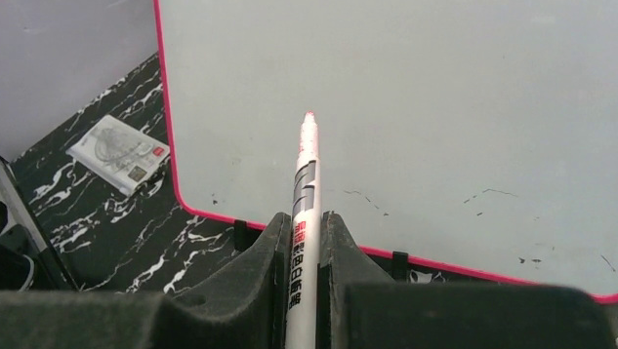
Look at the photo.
shallower of the spot at (596, 43) and the spot at (282, 78) - The spot at (596, 43)
camera depth of the spot at (143, 118) - 64 cm
the spot at (568, 100) depth from viewpoint - 26 cm
nearer of the spot at (203, 24) and the spot at (589, 176) - The spot at (589, 176)
the spot at (537, 188) depth from viewpoint - 29 cm
